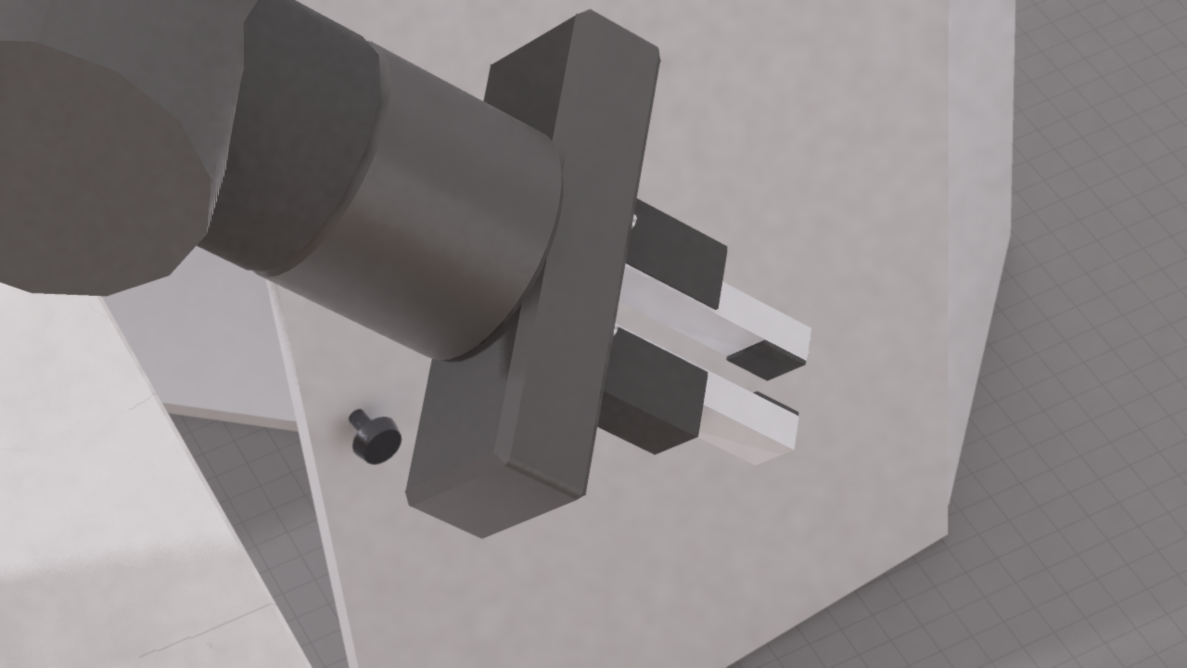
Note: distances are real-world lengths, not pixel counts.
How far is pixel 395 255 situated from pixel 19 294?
20.89 inches

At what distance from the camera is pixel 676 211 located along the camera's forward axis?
1.883m

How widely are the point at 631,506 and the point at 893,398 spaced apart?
0.201 metres

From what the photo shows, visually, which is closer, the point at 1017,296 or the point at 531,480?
the point at 531,480

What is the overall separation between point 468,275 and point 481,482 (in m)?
0.055

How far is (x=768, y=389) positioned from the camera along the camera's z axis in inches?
80.27

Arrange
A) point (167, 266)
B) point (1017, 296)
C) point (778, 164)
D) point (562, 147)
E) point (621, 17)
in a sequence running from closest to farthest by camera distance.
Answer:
point (167, 266) < point (562, 147) < point (621, 17) < point (778, 164) < point (1017, 296)

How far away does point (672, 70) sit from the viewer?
1.807m

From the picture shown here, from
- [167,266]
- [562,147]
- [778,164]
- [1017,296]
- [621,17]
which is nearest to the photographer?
[167,266]

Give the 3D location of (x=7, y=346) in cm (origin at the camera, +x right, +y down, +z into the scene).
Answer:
(-23.6, 0.5, 135.6)

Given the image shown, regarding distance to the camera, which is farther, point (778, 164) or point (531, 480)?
point (778, 164)

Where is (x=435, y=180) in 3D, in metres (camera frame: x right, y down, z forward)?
(-0.041, -0.040, 0.876)

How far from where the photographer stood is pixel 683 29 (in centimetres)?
179.2

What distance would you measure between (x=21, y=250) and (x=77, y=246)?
0.015 meters

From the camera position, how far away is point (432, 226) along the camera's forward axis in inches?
34.53

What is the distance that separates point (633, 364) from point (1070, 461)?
1408 mm

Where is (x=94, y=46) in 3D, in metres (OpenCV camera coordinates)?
(-0.119, -0.068, 0.800)

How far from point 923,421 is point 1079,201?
14.62 inches

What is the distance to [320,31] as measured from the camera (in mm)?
870

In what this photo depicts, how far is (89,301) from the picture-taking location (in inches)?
53.92

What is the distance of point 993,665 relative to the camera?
219.0cm

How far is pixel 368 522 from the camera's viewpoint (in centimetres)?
189.1

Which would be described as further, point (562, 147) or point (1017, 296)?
point (1017, 296)
